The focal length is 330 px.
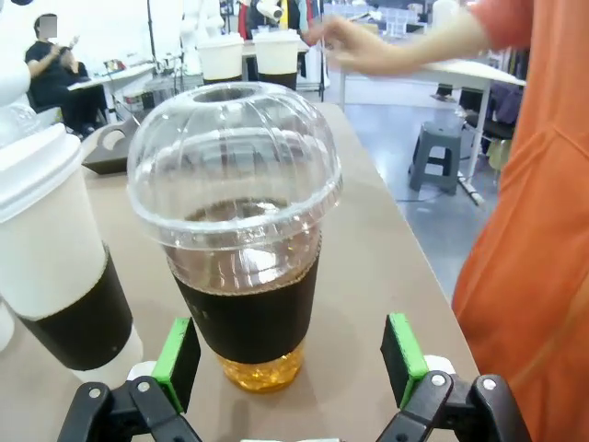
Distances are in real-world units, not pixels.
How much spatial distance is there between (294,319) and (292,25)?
4.027m

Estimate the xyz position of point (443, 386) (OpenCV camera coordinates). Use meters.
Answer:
(0.043, 0.045, 0.083)

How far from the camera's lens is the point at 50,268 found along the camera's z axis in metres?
0.130

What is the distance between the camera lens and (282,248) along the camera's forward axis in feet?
0.388

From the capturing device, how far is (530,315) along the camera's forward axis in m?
0.217

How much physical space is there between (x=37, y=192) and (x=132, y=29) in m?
2.637

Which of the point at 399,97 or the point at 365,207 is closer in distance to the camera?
the point at 365,207

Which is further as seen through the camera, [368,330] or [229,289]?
[368,330]

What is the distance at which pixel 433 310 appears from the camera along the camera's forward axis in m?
0.252

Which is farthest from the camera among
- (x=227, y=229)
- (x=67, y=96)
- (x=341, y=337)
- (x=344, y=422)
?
(x=67, y=96)

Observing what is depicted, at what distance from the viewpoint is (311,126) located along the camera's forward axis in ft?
0.380

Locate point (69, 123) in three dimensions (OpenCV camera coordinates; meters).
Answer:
(-2.022, -0.950, 2.394)

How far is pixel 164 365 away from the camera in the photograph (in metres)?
0.100

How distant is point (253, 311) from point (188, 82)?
2206 millimetres

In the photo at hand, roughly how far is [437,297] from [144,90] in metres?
2.359

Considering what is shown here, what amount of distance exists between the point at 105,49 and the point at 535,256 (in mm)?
2791

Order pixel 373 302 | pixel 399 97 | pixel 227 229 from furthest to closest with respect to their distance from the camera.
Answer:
pixel 399 97
pixel 373 302
pixel 227 229

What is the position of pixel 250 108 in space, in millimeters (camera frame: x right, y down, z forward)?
(-15, -42, 109)

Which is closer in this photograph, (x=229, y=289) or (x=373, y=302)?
(x=229, y=289)

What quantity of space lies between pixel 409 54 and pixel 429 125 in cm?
191.9

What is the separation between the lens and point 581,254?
6.75 inches

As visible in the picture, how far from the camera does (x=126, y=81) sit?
216.7cm

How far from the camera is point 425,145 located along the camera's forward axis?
2.017 meters
